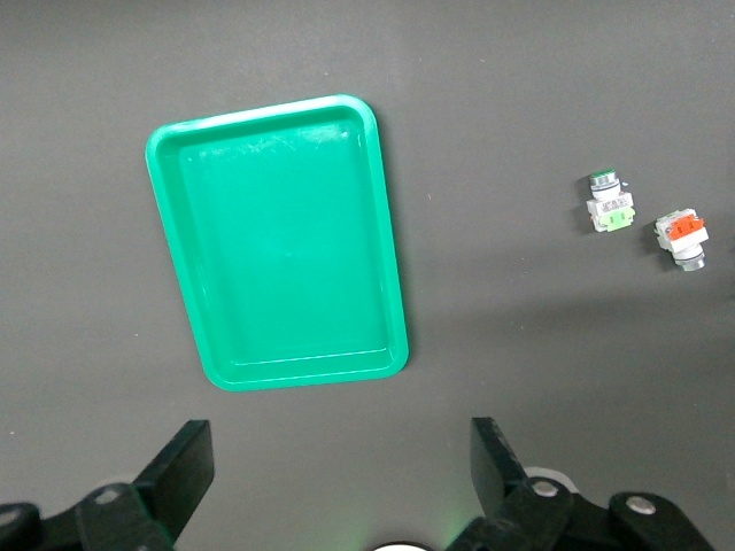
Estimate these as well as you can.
Estimate the distance between the camera and the green tray seen at (277, 241).
A) 998 mm
B) 543 mm
C) 1834 mm
D) 3372 mm
Answer: B) 543 mm
Depth check: which is nearer the camera, pixel (130, 487) or pixel (678, 184)?
A) pixel (678, 184)
B) pixel (130, 487)
Answer: B) pixel (130, 487)
What's the depth to pixel (64, 401)?
A) 426 mm
B) 638 mm
Answer: B) 638 mm
